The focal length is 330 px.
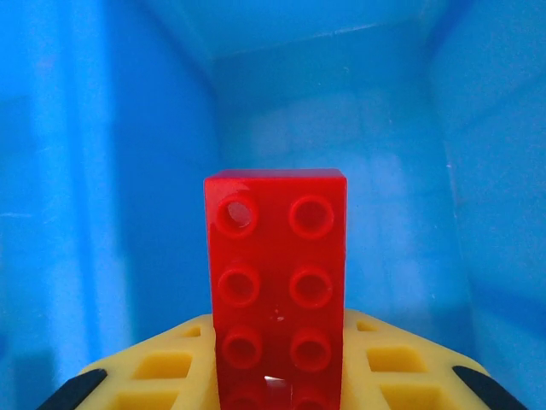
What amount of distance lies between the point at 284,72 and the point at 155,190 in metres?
0.116

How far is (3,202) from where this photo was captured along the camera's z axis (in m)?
0.215

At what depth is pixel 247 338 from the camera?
2.80 inches

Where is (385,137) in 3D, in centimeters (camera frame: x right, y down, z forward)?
(6.3, -3.8, 18.9)

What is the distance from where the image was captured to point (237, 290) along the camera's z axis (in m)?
0.073

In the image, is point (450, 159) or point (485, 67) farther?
point (450, 159)

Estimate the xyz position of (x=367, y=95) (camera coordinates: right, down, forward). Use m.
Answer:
(0.054, -0.064, 0.192)

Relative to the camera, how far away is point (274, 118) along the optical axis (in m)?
0.198

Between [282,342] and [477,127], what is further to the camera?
[477,127]

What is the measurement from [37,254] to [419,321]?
0.234 metres

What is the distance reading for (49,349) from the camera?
206 mm

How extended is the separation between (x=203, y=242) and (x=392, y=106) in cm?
13.0

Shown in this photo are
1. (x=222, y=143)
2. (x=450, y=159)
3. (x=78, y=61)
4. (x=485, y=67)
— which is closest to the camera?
(x=78, y=61)

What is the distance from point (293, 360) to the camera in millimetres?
72

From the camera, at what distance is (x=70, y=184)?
93 mm

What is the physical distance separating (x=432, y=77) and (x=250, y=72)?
0.104 meters

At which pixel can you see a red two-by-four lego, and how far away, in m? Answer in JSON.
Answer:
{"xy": [276, 283], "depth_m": 0.072}

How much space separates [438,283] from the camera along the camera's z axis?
0.592 feet
